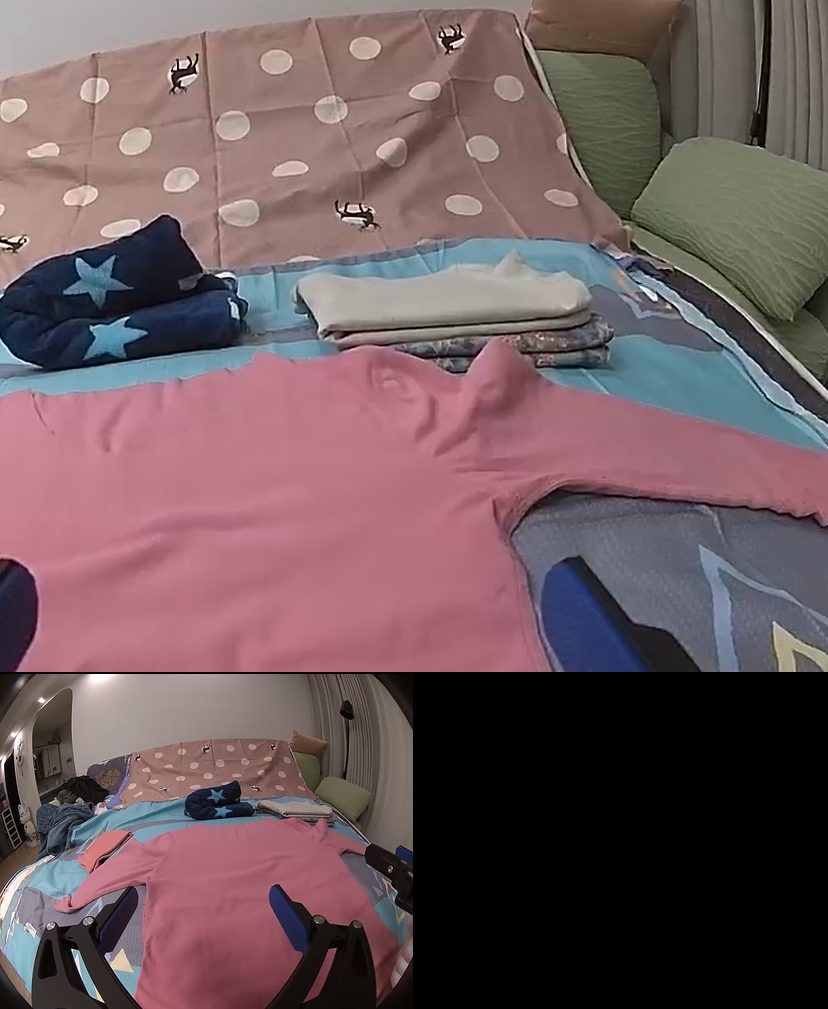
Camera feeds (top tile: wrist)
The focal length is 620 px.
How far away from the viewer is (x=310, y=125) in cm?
119.9

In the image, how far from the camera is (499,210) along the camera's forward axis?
3.641 ft

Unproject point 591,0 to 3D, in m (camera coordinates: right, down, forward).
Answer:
(0.460, -0.796, 1.297)

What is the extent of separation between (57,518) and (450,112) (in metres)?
1.143

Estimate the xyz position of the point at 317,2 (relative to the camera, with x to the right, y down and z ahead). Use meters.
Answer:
(-0.191, -0.786, 1.301)

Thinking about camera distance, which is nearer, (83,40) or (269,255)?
(269,255)

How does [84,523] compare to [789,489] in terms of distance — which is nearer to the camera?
[84,523]

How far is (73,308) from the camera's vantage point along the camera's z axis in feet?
1.599

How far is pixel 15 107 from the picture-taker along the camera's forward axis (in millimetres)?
1108

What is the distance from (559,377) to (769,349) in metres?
0.449

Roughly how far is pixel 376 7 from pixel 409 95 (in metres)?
0.302

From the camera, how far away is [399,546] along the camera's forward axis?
283mm

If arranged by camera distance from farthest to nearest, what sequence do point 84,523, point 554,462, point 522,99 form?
1. point 522,99
2. point 554,462
3. point 84,523

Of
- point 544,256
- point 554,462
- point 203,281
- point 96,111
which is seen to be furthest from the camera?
point 96,111

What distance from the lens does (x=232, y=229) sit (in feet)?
3.110

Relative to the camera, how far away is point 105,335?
1.567 feet

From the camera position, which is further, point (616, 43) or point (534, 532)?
point (616, 43)

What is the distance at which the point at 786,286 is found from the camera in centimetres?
89.8

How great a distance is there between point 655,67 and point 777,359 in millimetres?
1047

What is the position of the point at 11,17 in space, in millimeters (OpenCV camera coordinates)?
(-903, -798, 1114)

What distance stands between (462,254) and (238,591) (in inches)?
28.29

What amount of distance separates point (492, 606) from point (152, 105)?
1.231 metres

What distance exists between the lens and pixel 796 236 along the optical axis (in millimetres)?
903
